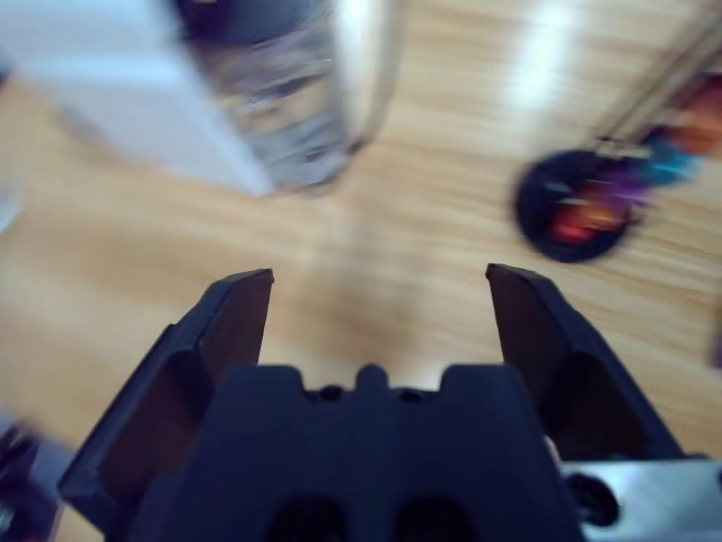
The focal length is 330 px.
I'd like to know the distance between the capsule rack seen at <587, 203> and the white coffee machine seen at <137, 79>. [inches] 11.9 in.
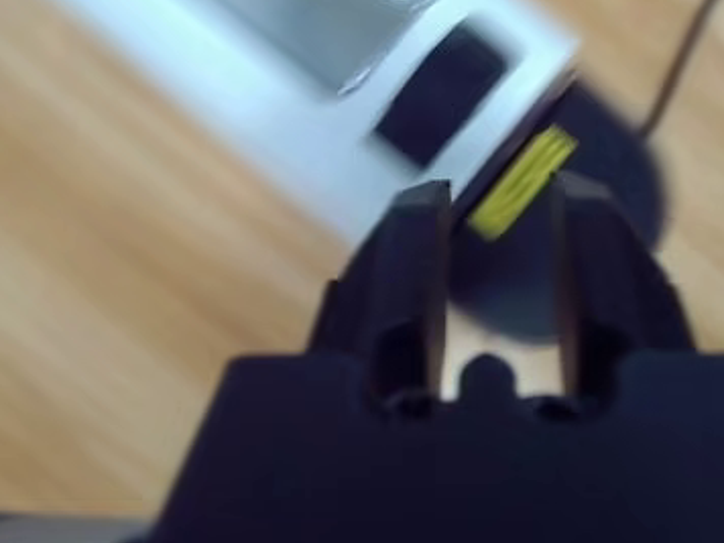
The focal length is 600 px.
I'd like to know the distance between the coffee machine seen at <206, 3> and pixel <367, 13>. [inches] 1.7 in.
